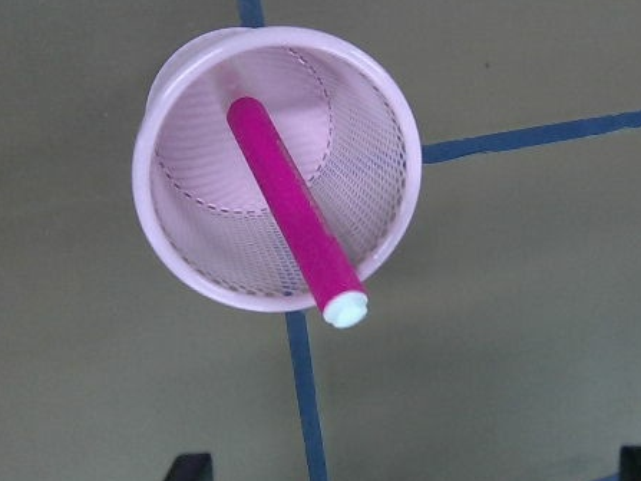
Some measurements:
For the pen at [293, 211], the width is 0.014 m.
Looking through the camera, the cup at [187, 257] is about 0.212 m away.
